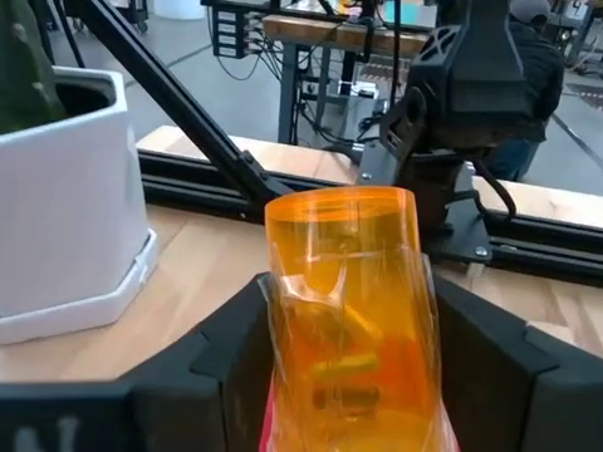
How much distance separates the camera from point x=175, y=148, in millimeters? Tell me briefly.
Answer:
Point x=175, y=148 sits 489 millimeters from the camera.
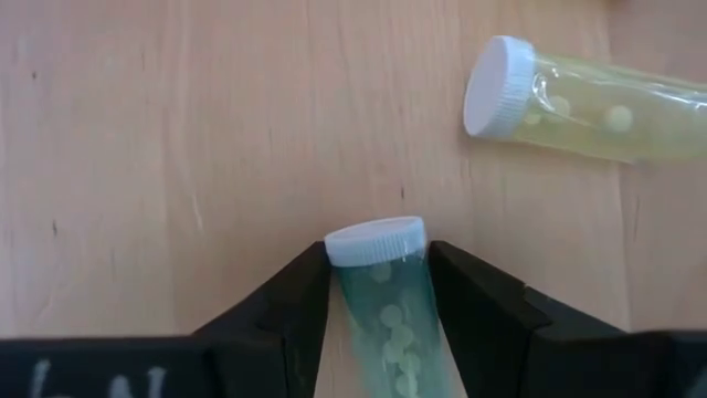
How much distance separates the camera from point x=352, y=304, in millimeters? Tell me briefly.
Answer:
Point x=352, y=304 sits 96 millimeters from the camera.
